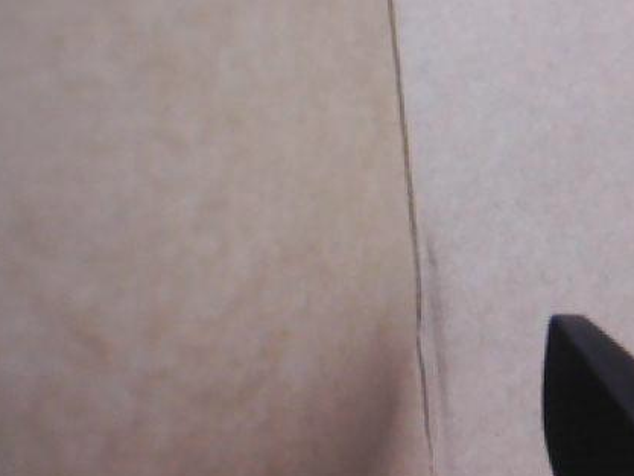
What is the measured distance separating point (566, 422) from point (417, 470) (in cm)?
5.8

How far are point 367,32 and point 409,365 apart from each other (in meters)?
0.065

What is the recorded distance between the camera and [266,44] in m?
0.115

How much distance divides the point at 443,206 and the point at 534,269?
3.0cm

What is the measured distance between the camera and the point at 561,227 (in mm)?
159

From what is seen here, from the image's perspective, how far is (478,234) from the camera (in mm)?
149

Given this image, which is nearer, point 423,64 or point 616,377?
point 616,377

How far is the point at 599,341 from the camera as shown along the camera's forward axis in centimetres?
10.4

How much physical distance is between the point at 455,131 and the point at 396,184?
0.017m

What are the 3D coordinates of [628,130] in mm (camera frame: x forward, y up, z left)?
(160, 24, -69)

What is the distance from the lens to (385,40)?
126 millimetres

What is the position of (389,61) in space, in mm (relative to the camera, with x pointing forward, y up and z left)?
(128, 31, -13)

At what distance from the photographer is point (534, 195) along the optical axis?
15.3 cm

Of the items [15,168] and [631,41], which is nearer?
[15,168]

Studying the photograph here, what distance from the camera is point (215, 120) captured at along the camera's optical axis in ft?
0.367

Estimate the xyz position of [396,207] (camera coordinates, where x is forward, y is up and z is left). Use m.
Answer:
(0.136, 0.006, -0.014)

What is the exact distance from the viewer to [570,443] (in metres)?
0.106

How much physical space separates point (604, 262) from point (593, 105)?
0.122ft

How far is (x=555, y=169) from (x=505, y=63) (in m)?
0.027

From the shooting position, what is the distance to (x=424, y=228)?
143 millimetres

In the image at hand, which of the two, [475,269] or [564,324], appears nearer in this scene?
[564,324]
